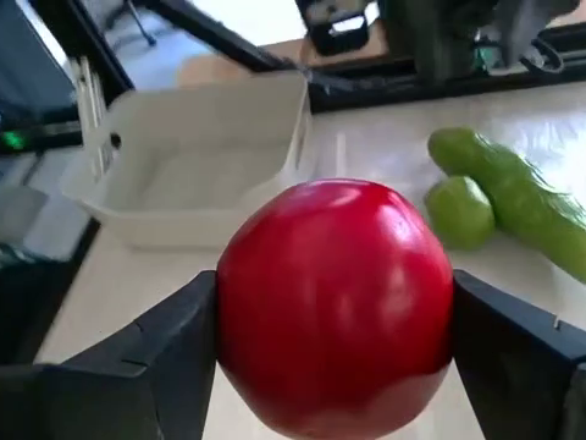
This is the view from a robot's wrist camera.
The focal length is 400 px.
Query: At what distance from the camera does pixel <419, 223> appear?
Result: Looking through the camera, pixel <419, 223> is about 10 cm away.
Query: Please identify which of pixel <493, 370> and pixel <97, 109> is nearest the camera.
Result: Out of pixel <493, 370> and pixel <97, 109>, closest to the camera is pixel <493, 370>.
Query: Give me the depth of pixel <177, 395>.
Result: Measured from the camera, pixel <177, 395> is 7 cm away.
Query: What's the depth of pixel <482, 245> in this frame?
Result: In camera coordinates, pixel <482, 245> has a depth of 29 cm.
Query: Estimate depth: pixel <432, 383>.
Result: Pixel <432, 383> lies at roughly 9 cm from the camera.
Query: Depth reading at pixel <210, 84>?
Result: From the lens, pixel <210, 84> is about 38 cm away.
